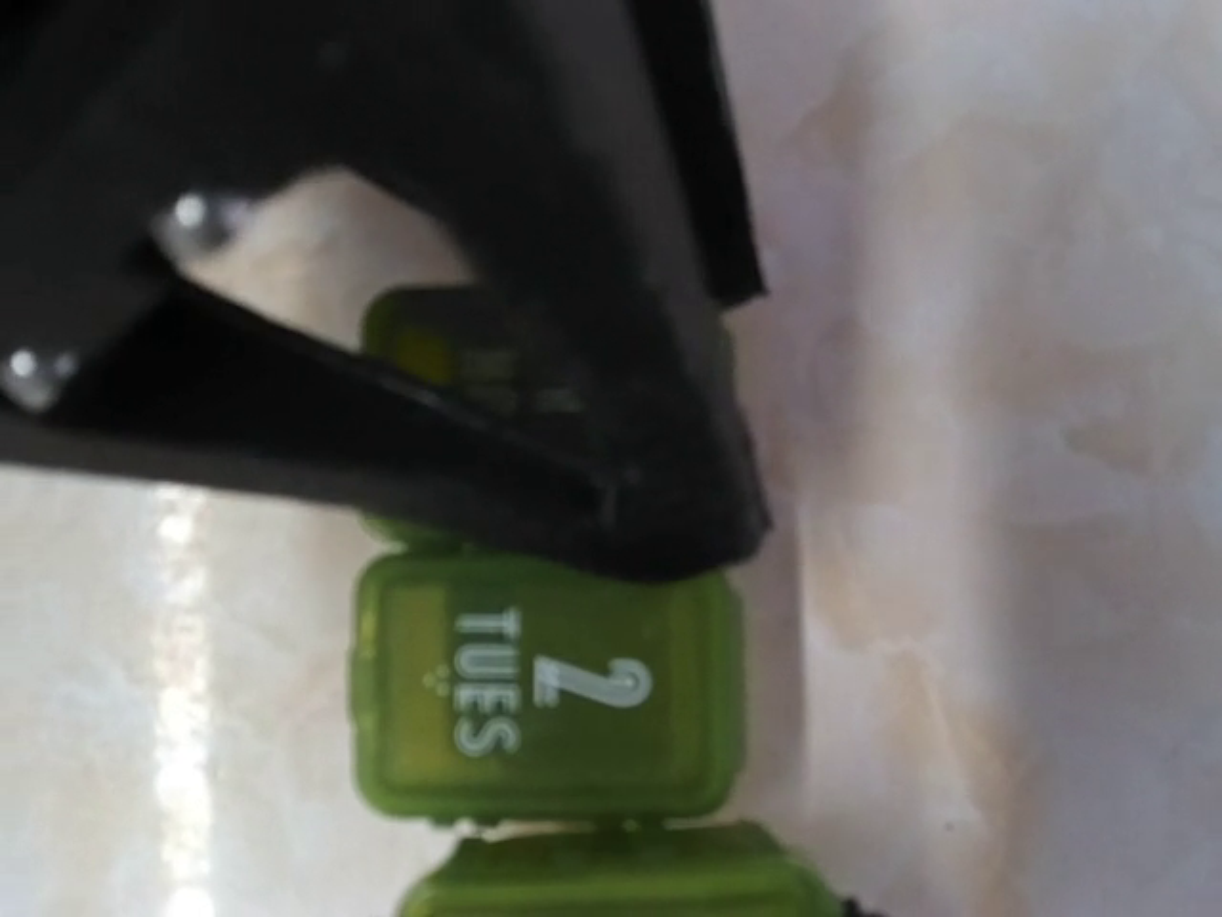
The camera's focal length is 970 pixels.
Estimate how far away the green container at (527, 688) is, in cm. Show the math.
Physical size ≈ 4.1 cm
Opposite edges: (352, 688), (743, 688)
Size in the image = 743 - 352 = 391 px
Distance from the camera = focal length · physical size / size in the image = 970 · 4.1 / 391 = 10.2 cm
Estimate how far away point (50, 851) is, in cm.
11.8
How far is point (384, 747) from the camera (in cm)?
9.7
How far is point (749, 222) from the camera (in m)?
0.107
